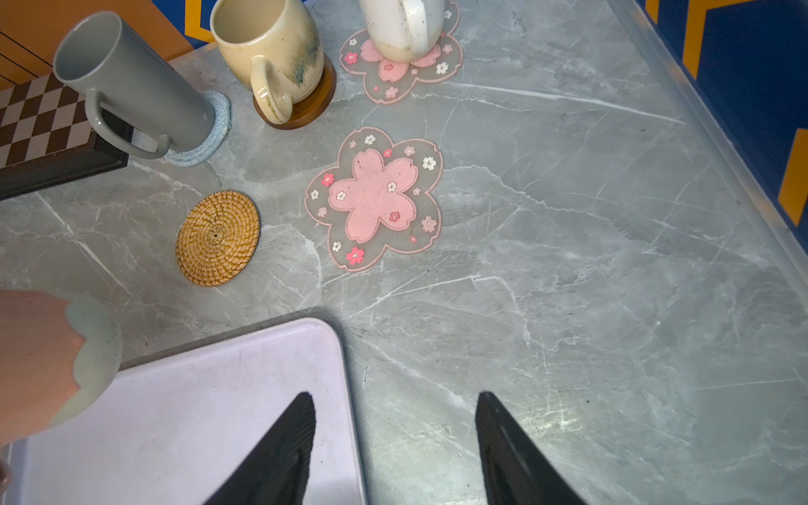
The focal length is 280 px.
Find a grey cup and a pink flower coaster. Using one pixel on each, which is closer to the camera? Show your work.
Grey cup: at (107, 64), depth ≈ 26.2 cm
Pink flower coaster: at (368, 197), depth ≈ 30.3 cm
Depths: 26.2 < 30.3
Closer to the camera: grey cup
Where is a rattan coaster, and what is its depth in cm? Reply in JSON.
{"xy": [217, 237], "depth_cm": 32.6}
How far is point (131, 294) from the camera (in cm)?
33.6
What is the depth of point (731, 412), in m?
0.203
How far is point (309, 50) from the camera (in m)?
0.291
